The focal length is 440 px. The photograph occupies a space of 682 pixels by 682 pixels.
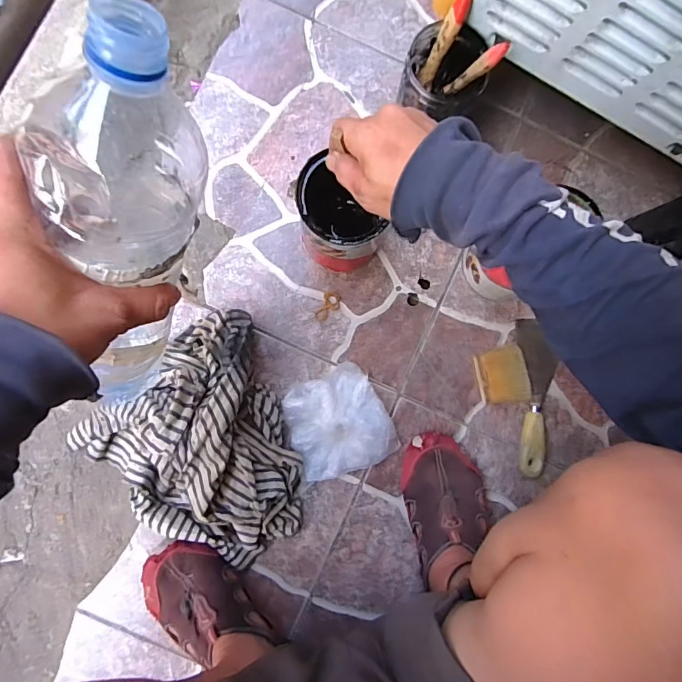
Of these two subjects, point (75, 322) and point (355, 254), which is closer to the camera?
point (75, 322)

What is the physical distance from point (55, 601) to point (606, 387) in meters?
0.650

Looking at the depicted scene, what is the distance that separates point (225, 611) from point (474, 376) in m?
0.398

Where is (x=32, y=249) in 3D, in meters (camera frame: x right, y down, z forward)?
(-0.147, -0.044, 0.211)

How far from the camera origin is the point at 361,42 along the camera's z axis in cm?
58.0

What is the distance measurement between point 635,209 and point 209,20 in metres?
0.632

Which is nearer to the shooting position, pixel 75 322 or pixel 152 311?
pixel 75 322

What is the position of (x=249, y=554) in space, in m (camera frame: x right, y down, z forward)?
(-0.112, 0.263, 0.542)

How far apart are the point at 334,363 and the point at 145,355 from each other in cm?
26.7

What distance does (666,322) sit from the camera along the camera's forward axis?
24.4 centimetres

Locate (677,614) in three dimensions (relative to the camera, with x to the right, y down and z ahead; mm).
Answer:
(131, 106, 172)

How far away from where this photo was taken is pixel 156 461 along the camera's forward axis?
0.492 meters

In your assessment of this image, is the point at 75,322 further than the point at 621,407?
No

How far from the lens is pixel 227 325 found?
0.519 m

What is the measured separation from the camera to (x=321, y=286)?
1.830ft

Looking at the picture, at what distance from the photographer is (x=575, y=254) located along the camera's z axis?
0.261 m

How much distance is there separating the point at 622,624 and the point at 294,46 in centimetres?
66.4

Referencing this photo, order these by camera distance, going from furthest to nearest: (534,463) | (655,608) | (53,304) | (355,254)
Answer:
1. (534,463)
2. (355,254)
3. (53,304)
4. (655,608)

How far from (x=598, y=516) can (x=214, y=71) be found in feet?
2.090

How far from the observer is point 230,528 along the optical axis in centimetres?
52.0

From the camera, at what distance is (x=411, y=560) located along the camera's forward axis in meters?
0.555

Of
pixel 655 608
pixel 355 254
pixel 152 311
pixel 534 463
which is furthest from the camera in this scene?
pixel 534 463

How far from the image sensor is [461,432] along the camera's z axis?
1.848ft
